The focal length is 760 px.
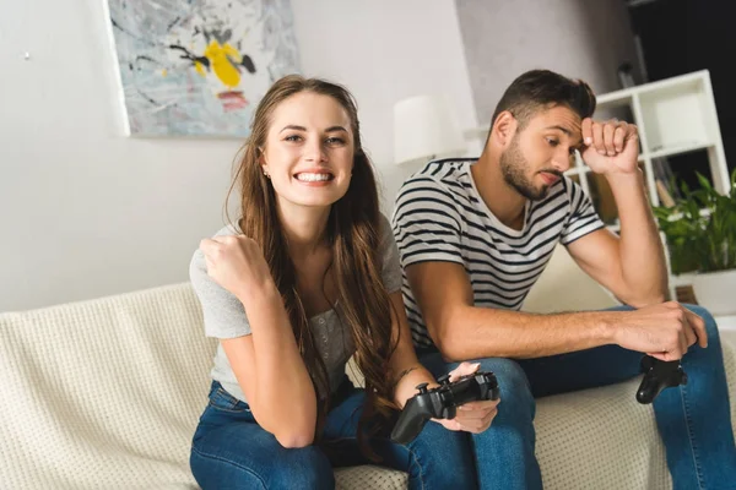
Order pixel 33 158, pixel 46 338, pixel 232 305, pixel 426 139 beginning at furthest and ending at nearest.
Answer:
pixel 426 139, pixel 33 158, pixel 46 338, pixel 232 305

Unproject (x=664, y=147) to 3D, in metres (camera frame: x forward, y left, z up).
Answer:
(3.31, -1.29, 0.43)

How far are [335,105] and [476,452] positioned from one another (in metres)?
0.58

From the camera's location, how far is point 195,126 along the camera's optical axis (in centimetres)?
220

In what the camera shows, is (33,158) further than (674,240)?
No

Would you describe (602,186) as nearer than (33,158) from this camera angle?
No

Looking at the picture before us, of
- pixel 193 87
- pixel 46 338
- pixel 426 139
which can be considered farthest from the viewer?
pixel 426 139

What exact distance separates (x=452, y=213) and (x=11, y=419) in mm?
893

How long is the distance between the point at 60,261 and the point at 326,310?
0.92 metres

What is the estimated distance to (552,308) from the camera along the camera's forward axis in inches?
80.5

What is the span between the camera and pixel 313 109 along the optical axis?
47.3 inches

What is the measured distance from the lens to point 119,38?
2012mm

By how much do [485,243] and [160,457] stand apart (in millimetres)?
761

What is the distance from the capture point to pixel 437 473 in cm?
110

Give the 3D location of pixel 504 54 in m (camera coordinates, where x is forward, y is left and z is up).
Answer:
(3.43, -0.62, 0.86)

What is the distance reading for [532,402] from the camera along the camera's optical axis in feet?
3.86

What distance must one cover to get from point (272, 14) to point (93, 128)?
81 cm

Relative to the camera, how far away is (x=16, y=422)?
4.53 ft

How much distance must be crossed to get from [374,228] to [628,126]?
0.66 meters

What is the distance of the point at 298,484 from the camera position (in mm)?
995

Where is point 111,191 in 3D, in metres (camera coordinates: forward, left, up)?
(1.98, 0.67, 0.14)

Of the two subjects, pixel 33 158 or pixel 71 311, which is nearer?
pixel 71 311

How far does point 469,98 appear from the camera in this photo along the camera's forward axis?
11.0ft
